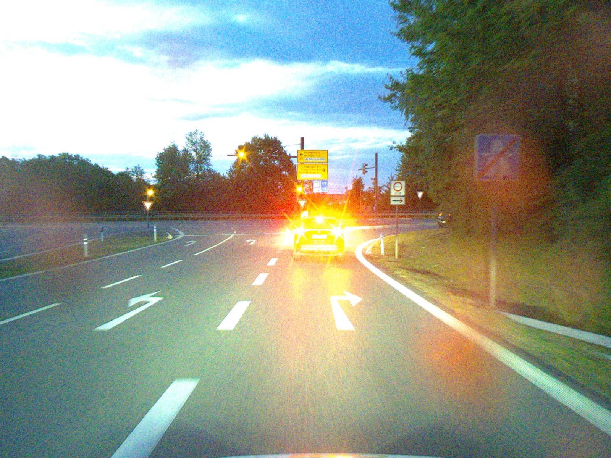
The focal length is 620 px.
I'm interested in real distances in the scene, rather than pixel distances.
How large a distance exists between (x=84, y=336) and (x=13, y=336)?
1.09 metres

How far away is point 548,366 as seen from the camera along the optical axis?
690 cm

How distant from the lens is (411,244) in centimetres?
3470

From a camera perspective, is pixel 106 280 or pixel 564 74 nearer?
pixel 564 74

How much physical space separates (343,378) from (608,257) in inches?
380

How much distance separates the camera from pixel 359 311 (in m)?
10.9

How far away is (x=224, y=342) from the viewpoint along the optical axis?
8.10 meters

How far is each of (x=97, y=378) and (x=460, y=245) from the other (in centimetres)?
1970

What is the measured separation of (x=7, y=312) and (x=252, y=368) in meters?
6.76

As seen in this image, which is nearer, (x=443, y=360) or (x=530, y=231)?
(x=443, y=360)

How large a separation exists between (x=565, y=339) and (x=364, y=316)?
326cm

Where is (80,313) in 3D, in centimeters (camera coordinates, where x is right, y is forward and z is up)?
(-402, 1103, -144)

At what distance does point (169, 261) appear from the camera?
24.1m

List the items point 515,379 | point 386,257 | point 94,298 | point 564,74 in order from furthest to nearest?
point 386,257, point 564,74, point 94,298, point 515,379

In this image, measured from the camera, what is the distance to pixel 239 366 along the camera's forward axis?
268 inches

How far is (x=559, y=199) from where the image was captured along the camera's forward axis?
17.5 meters

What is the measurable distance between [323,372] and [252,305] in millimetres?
5224

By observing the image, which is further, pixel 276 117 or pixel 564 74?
pixel 276 117

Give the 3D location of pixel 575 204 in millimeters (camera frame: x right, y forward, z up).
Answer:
(6521, 14896, 566)

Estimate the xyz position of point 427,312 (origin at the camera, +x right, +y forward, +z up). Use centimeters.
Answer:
(216, 1086, -141)

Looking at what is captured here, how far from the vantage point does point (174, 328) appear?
9.26 meters

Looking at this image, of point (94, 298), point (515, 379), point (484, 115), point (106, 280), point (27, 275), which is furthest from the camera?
point (27, 275)

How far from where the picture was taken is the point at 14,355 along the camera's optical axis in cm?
756
